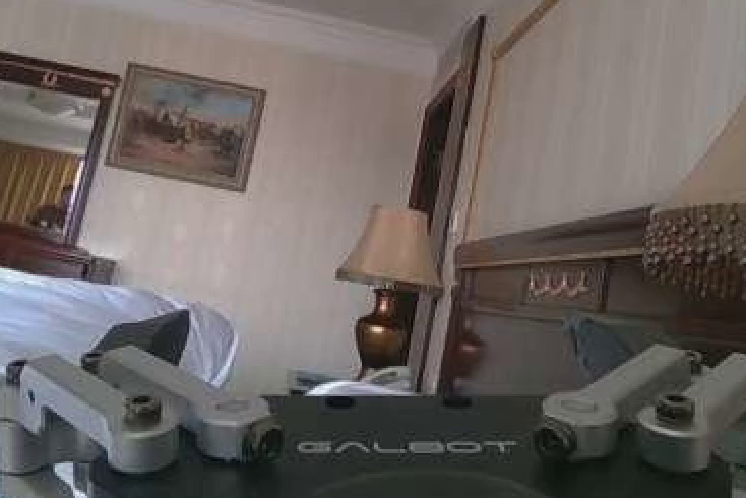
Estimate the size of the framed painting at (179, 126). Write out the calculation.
Real size ~ 76.8 cm
Opposite edges: (118, 114), (255, 141)
Size in the image = sqrt((255 - 118)**2 + (141 - 114)**2) = 140 px
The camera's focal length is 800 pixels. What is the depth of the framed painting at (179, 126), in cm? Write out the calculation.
Depth = focal length * real size / size in the image = 800 * 76.8 / 140 = 438.9 cm
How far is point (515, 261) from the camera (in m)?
2.08
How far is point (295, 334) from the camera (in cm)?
425.5
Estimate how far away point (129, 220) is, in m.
4.28
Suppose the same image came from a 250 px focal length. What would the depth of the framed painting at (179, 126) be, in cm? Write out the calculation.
Depth = focal length * real size / size in the image = 250 * 76.8 / 140 = 137.1 cm
